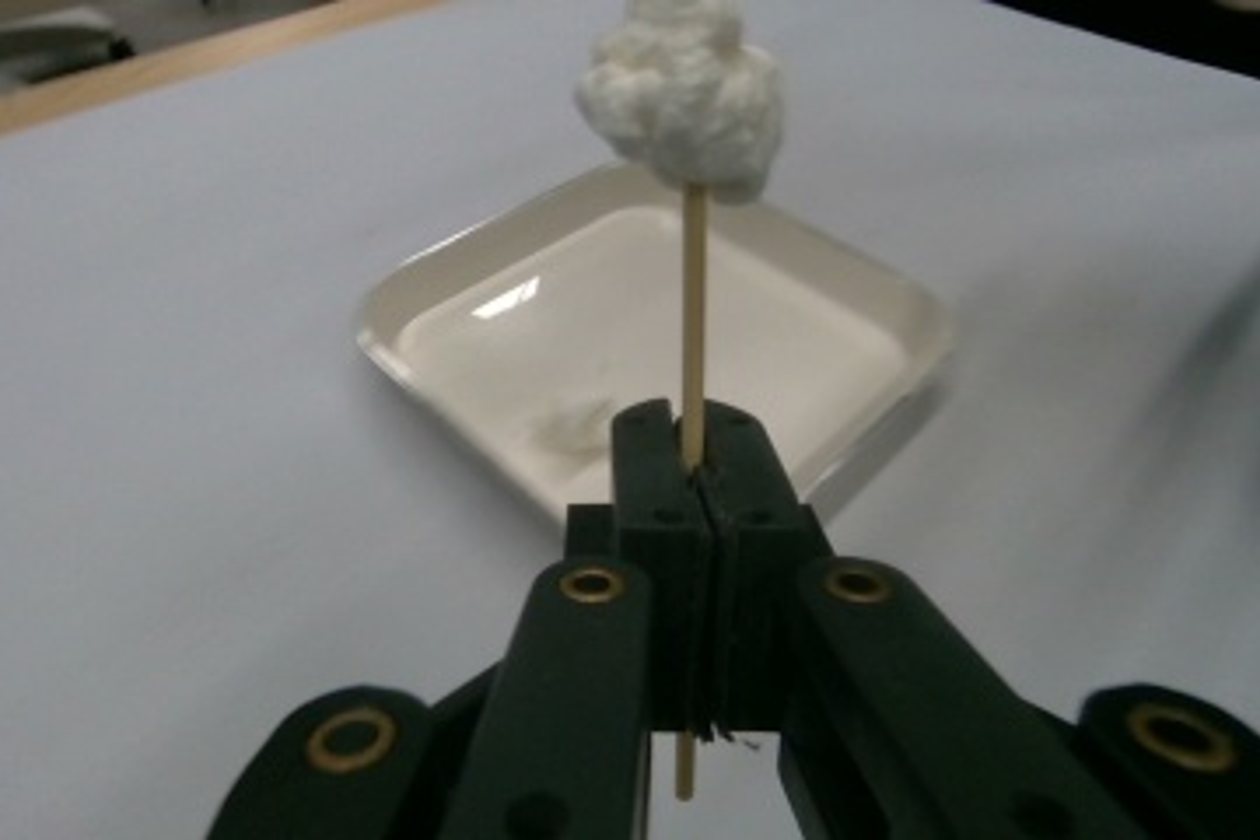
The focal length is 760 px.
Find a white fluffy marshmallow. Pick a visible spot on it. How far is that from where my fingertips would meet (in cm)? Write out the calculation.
Where the fingertips would meet: at (667, 470), depth ≈ 11.4 cm
White fluffy marshmallow: at (680, 89), depth ≈ 8.6 cm
Forward = object depth − fingertip depth = 8.6 − 11.4 = -2.8 cm
Right of the fingertips ≈ -0.1 cm
Down from the fingertips ≈ -4.5 cm
Total distance = √(forward² + right² + down²) = √((-2.8)² + (-0.1)² + (-4.5)²) = 5.3 cm
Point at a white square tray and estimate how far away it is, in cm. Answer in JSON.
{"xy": [523, 320], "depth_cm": 26.2}
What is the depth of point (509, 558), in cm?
20.1
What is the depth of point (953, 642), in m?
0.063
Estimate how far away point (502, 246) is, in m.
0.276
